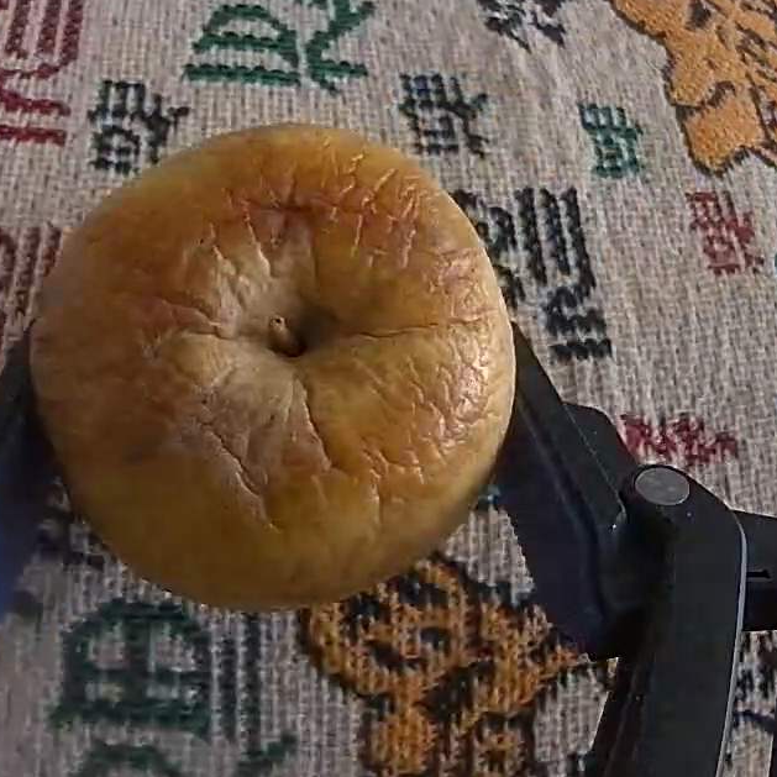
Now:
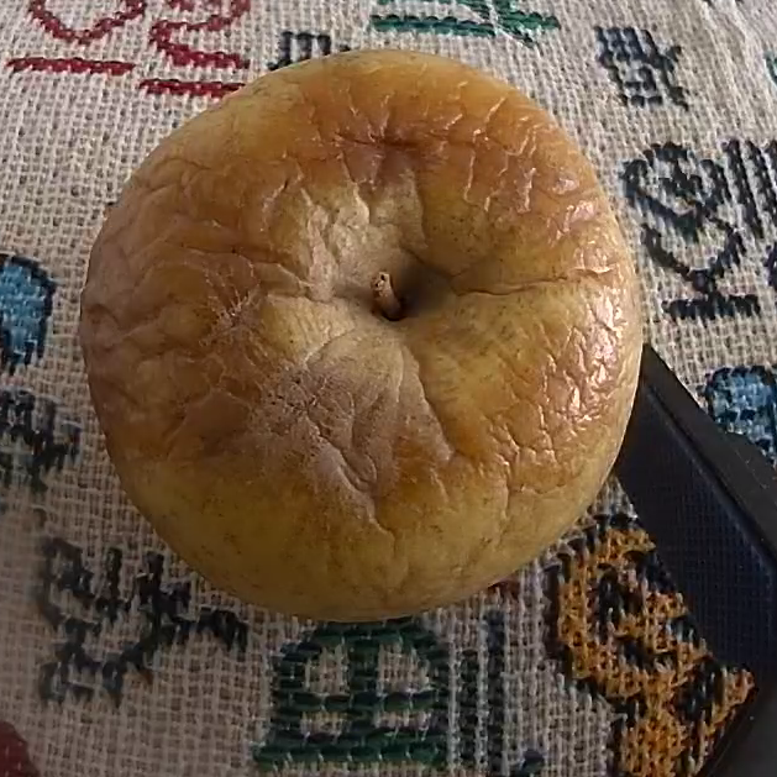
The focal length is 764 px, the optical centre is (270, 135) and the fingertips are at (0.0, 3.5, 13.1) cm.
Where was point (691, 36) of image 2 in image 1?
[500, 84]
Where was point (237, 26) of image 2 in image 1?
[64, 74]
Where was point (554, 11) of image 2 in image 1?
[363, 59]
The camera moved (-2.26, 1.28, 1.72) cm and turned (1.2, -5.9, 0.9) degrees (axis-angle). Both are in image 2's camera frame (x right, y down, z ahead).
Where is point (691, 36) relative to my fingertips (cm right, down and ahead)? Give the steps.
Same point in image 1: (500, 84)
Lens distortion: too large to triangulate
Depth by eye ≈ 15.4 cm
Right of the camera ≈ 9.6 cm
Down from the camera ≈ -2.3 cm
From the fingertips = (right, down, depth) - fingertips = (9.6, -2.3, 15.4) - (0.0, 3.5, 13.1) = (9.6, -5.8, 2.3) cm
Between the fingers? no
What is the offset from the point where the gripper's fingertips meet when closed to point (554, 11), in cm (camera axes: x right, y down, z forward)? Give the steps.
Same point in image 1: (363, 59)
Lens distortion: too large to triangulate
Depth by eye ≈ 16.0 cm
Right of the camera ≈ 6.3 cm
Down from the camera ≈ -2.8 cm
From the fingertips = (right, down, depth) - fingertips = (6.3, -2.8, 16.0) - (0.0, 3.5, 13.1) = (6.3, -6.3, 2.9) cm
Between the fingers? no
